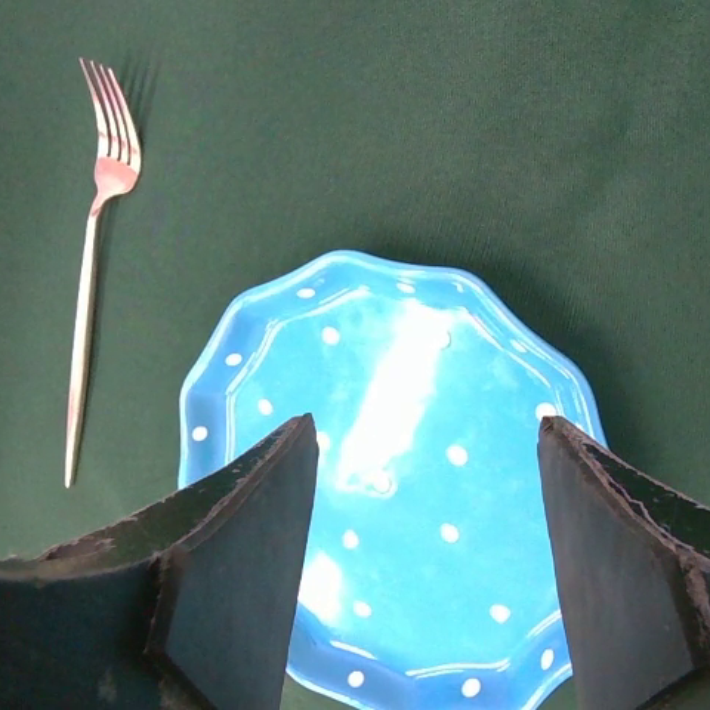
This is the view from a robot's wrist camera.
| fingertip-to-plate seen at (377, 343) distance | 11.0cm. |
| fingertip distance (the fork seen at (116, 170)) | 23.3cm. |
